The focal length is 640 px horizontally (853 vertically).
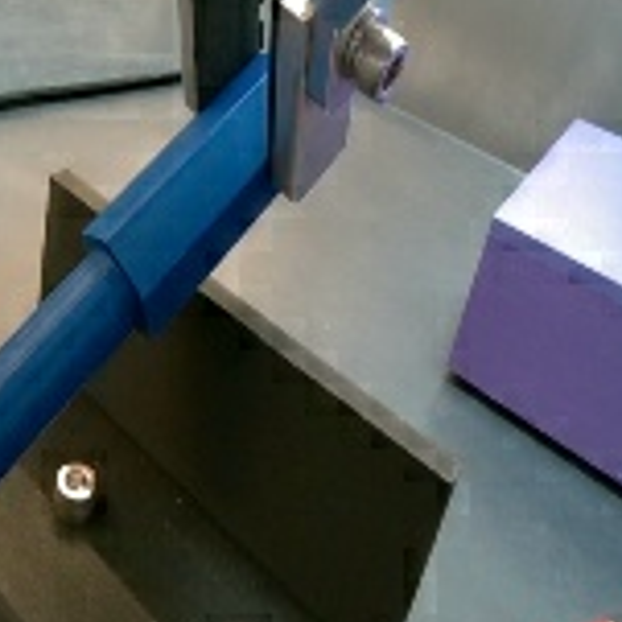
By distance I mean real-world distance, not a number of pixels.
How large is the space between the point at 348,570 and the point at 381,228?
22.7cm

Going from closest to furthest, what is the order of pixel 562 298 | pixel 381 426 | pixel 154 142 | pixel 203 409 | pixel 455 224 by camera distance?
pixel 381 426 → pixel 203 409 → pixel 562 298 → pixel 154 142 → pixel 455 224

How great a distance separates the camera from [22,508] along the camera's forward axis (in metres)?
0.146

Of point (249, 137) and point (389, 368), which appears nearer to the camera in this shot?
point (249, 137)

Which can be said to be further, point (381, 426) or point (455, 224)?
point (455, 224)

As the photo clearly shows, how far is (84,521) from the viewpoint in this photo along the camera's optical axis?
14.9 cm

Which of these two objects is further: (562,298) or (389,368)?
(389,368)

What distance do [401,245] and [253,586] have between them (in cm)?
21.9

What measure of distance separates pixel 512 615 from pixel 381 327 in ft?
0.366

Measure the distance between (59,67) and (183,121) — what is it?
7.7 centimetres

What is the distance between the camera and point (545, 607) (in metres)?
0.193

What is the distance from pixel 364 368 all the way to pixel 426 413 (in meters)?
0.026

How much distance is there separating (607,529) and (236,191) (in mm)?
162

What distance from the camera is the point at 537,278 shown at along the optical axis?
23.8 centimetres

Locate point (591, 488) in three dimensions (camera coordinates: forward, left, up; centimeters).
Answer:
(24.3, -9.7, -4.6)

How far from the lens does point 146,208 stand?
122 mm

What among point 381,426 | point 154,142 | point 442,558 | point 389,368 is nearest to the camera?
point 381,426

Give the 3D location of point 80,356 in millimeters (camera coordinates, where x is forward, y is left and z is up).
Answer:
(121, 45, -7)

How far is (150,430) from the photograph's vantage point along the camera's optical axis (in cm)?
16.9

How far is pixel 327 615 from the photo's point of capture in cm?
15.2

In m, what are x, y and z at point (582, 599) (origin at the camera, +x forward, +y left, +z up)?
(0.200, -0.077, -0.062)

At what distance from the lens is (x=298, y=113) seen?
12.9 centimetres

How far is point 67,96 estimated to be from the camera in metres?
0.360
